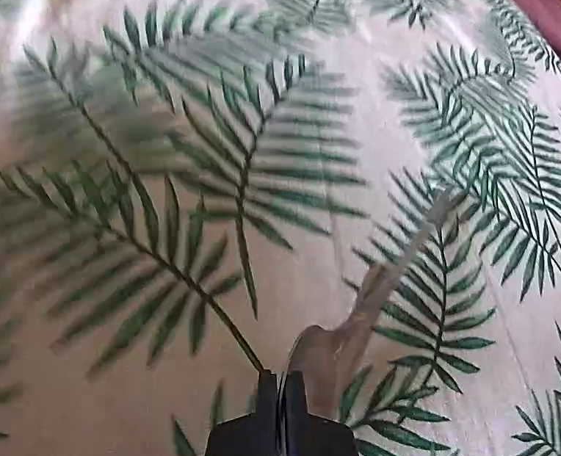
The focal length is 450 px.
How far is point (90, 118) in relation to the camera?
179mm

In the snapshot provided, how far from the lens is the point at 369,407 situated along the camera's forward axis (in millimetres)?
158

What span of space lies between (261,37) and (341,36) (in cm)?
5.8

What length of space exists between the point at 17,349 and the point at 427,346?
15.9 centimetres

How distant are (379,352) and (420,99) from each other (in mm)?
165

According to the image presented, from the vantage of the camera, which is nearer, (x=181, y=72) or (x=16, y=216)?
(x=16, y=216)

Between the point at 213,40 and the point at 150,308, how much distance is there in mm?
150

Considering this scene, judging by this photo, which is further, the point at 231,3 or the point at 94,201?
the point at 231,3

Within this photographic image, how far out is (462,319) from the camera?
193 millimetres

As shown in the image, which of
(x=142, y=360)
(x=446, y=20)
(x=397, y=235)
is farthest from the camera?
(x=446, y=20)

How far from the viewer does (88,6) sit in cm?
21.3

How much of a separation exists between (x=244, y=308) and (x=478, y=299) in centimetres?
11.6

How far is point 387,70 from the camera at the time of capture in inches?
10.46

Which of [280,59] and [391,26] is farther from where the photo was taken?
[391,26]

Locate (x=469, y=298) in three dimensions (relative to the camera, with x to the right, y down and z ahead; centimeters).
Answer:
(9.0, 3.2, 20.0)

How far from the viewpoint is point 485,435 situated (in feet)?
0.550

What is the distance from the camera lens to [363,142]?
0.737 feet

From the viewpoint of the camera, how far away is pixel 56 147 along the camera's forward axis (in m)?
0.168

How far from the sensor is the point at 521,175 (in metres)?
0.267

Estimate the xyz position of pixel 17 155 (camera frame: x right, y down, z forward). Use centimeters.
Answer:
(-10.6, -3.2, 16.0)

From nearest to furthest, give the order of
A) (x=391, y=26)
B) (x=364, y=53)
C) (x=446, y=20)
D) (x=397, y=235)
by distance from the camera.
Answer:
1. (x=397, y=235)
2. (x=364, y=53)
3. (x=391, y=26)
4. (x=446, y=20)

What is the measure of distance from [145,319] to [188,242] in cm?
3.4

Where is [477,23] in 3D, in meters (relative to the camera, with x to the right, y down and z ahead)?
(0.183, -0.196, 0.367)
